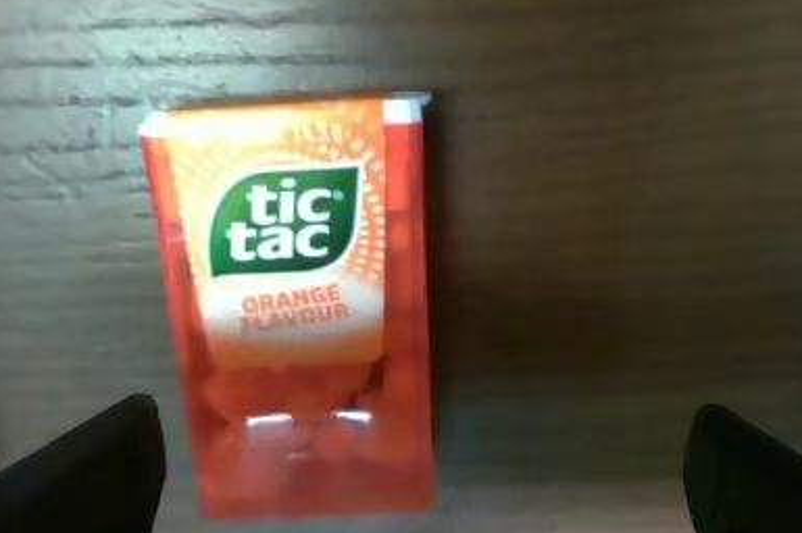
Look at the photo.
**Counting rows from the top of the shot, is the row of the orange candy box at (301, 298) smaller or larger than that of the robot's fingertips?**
The row number is smaller for the orange candy box at (301, 298).

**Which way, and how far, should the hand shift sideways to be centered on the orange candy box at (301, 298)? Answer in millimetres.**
Close to 17 millimetres left.

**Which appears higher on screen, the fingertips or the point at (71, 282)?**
The point at (71, 282) is higher in the image.

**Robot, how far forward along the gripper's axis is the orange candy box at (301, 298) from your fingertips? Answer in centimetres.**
1 centimetre in the pointing direction.

